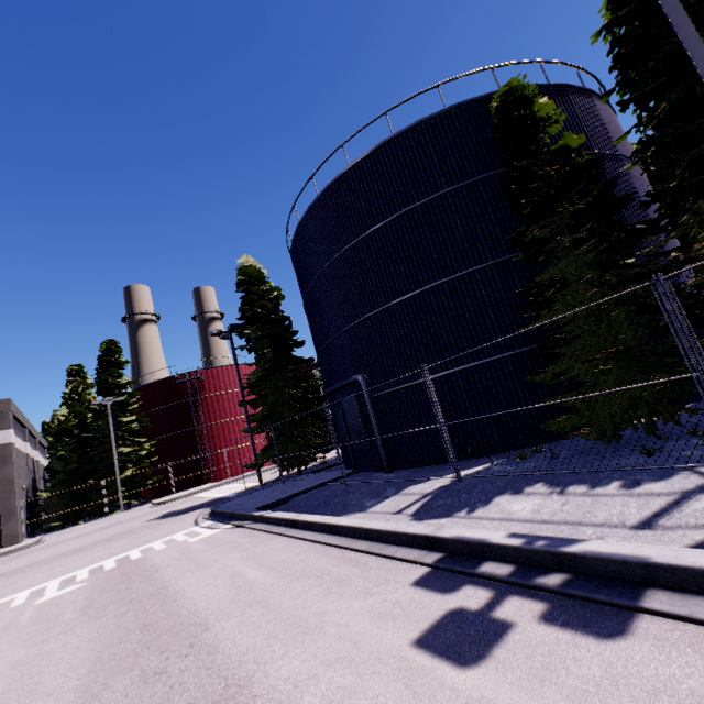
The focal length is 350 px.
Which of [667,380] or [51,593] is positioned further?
[51,593]

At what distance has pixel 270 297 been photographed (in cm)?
2298

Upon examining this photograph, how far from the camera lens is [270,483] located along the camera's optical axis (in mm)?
21266

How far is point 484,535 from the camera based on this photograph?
4992 mm

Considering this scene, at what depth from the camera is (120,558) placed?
1190cm

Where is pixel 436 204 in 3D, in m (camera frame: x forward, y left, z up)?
(12.72, -3.04, 5.35)

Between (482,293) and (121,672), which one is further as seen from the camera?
(482,293)

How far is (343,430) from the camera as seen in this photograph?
51.8ft

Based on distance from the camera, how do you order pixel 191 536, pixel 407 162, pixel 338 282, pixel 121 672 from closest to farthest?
pixel 121 672
pixel 191 536
pixel 407 162
pixel 338 282

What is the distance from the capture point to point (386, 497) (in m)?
10.2

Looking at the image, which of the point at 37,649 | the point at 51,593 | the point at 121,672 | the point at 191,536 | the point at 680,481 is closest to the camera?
the point at 121,672

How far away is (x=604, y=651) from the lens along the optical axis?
2.85m

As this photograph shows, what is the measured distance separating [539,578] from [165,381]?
136ft

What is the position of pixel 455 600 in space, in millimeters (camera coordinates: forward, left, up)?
(4133, -1220, -2912)

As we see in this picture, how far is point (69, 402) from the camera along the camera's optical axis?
3634 cm

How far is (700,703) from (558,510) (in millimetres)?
4169

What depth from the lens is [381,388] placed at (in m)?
13.8

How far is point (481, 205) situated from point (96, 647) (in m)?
14.6

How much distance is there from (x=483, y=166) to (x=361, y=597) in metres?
13.3

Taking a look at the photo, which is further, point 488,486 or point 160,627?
point 488,486

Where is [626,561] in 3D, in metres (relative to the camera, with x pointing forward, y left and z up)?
(3.54, -2.76, -2.11)

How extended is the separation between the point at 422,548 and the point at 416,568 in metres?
0.51

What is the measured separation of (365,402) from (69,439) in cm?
3387
